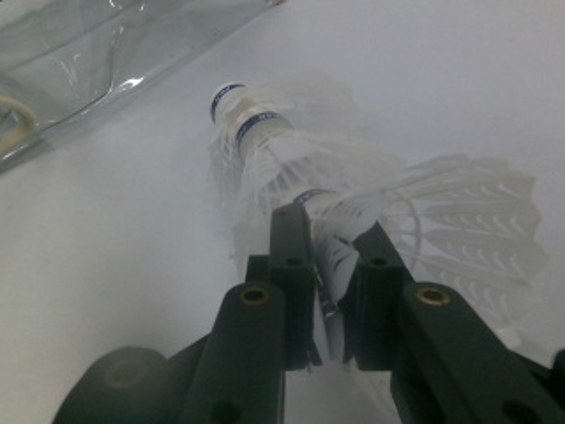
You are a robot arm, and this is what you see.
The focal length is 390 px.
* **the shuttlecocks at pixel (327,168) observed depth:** 4.7 inches.
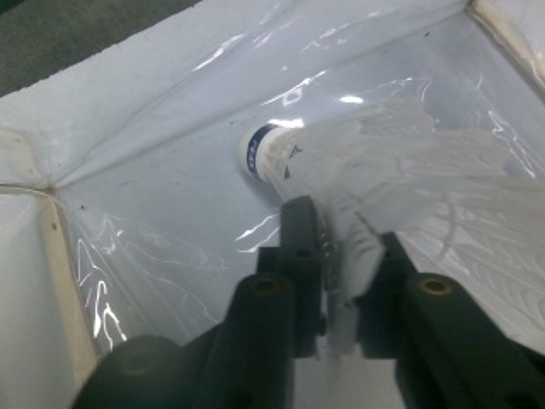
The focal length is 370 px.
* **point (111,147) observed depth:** 7.6 inches.
